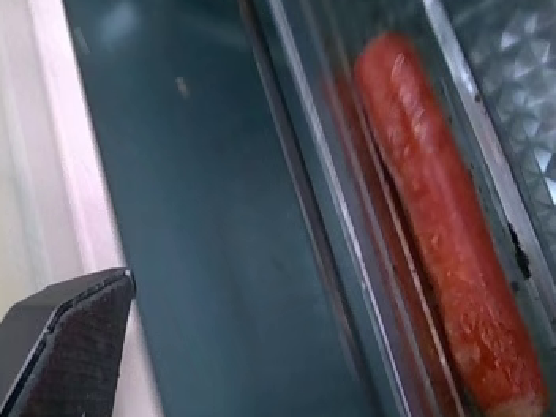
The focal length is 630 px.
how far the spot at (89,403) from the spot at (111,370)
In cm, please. 1.0 cm
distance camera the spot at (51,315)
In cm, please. 7.3 cm
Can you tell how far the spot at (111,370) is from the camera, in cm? 8.7 cm
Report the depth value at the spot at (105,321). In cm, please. 8.5 cm
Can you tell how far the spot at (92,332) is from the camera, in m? 0.080 m
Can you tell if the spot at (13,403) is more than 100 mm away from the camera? no
